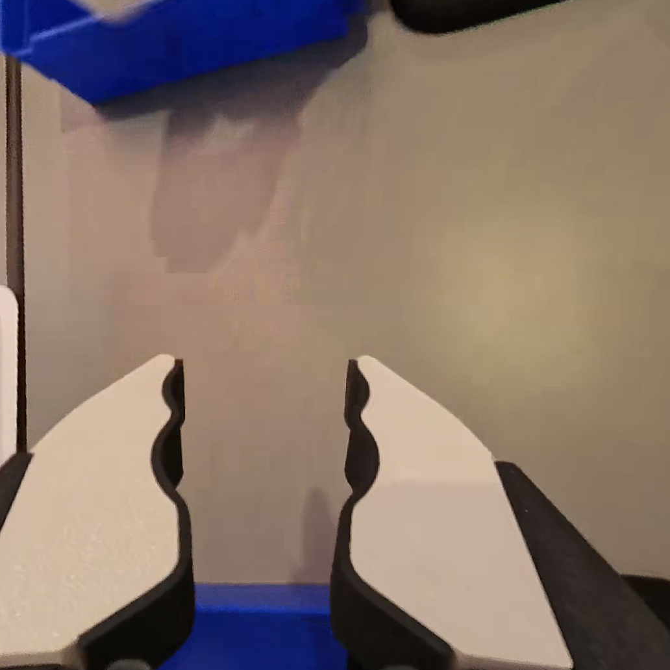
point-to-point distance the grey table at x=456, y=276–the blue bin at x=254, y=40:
10 in
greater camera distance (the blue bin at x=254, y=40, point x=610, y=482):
The blue bin at x=254, y=40
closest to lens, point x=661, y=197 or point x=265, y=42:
Point x=661, y=197
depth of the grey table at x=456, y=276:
17 in
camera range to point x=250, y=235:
18 in
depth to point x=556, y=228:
16 in
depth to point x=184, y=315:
18 in
